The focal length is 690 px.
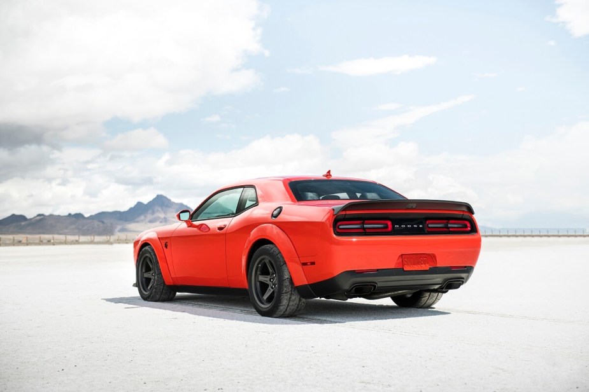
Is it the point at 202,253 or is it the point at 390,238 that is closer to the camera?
the point at 390,238

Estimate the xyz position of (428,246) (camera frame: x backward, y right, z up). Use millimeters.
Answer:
(-7234, 1402, -531)

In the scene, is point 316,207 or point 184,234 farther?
point 184,234

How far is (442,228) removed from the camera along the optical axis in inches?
295

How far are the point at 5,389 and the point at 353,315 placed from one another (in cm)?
414

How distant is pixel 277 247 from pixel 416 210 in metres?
1.50

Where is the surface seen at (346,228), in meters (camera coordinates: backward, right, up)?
(-6.88, 0.52, -0.33)

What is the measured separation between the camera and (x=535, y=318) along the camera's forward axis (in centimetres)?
740

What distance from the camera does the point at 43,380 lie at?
473 centimetres

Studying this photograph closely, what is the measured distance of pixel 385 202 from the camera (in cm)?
694

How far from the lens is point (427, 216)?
7.35 meters

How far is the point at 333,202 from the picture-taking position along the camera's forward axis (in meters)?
7.36

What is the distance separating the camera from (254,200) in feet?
26.6

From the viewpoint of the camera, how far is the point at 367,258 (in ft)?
22.5

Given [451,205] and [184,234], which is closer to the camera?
[451,205]

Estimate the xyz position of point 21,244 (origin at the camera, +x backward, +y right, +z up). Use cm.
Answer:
(-7550, -2990, -533)

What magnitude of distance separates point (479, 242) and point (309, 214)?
2089mm

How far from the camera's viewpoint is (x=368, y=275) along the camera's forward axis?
22.5 feet

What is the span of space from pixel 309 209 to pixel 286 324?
119 cm

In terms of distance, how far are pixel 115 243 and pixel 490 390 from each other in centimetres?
7611

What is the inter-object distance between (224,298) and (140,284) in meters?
1.26
